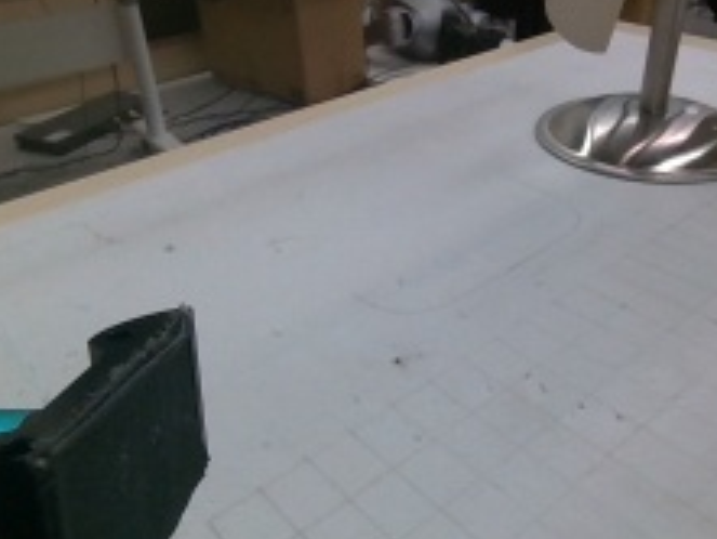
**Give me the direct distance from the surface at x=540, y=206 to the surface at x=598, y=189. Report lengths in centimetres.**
Around 4.2 centimetres.

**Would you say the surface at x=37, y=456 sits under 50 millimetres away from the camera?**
No.

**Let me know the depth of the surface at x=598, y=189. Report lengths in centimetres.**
Approximately 40.6 centimetres.

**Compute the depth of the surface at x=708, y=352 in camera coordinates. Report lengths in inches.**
Roughly 11.0 inches from the viewpoint.

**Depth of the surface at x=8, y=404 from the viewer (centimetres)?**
About 28.4 centimetres.

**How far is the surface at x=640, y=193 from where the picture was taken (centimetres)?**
Somewhere near 39.8 centimetres.

